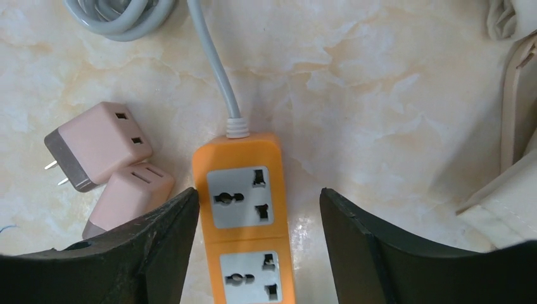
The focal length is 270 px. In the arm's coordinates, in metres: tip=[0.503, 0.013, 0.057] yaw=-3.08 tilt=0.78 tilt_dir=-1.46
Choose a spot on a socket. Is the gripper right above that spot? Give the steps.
Socket: at (239, 188)
Going straight down, the gripper lands at: (261, 191)
Error right in the picture ≈ -0.012 m
Error up in the picture ≈ 0.002 m
Picture right, in the arm's axes = (cos(yaw), sin(yaw)) = (cos(-3.08), sin(-3.08)) = (-0.998, -0.062)
Picture up, in the arm's axes = (-sin(yaw), cos(yaw)) = (0.062, -0.998)
Move = error right * picture right + error up * picture up = -0.012 * (-0.998, -0.062) + 0.002 * (0.062, -0.998) = (0.012, -0.001) m
Target = tip + move = (0.503, 0.013) + (0.012, -0.001) = (0.515, 0.012) m
Distance to move = sqrt(0.012^2 + (-0.001)^2) = 0.012 m
Lined up (within 0.02 m)? 0.012 < 0.02, so yes
